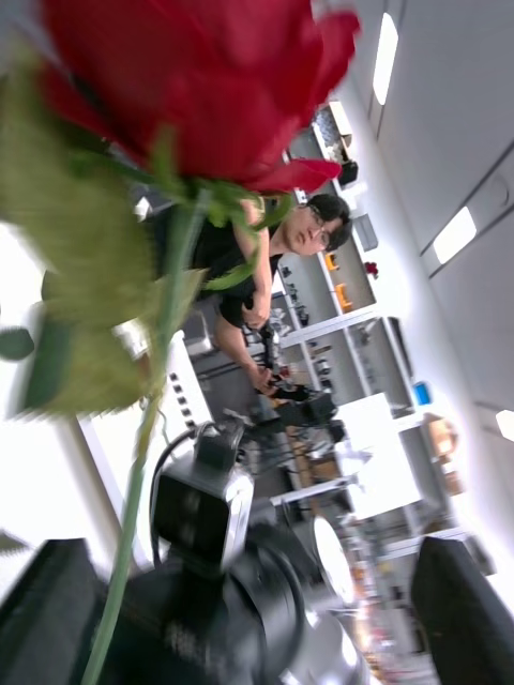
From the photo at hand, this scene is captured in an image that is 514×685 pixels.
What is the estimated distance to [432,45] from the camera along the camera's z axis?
153.22 inches

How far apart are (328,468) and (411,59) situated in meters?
4.187

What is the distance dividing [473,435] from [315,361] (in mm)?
2090

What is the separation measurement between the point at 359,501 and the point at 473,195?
10.004ft

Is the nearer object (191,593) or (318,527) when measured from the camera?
(191,593)

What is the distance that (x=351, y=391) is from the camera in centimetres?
524.1

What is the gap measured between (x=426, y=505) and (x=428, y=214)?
11.486ft

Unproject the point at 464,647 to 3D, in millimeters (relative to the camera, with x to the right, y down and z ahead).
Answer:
(43, 63, 86)

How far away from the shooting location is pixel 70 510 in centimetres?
53.4

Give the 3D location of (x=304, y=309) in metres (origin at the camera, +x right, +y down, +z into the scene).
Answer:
(0.652, -0.430, 5.511)

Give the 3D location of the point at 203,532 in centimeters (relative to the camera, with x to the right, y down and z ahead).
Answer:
(-2.4, 9.1, 20.0)

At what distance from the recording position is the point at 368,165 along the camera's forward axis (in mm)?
5768

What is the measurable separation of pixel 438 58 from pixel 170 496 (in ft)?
16.020

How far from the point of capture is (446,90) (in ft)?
12.764

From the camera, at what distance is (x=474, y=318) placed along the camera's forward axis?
14.961 feet

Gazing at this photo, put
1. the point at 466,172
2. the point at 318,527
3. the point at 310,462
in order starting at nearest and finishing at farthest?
the point at 318,527, the point at 310,462, the point at 466,172

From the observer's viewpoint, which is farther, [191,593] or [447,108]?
[447,108]

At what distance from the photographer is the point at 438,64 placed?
3.887m

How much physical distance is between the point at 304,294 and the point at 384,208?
63.83 inches

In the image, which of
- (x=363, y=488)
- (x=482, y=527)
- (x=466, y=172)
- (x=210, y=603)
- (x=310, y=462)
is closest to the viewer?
(x=210, y=603)

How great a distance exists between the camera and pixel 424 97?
4.283 m

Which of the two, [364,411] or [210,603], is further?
[364,411]

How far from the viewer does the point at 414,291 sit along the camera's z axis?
540.2cm
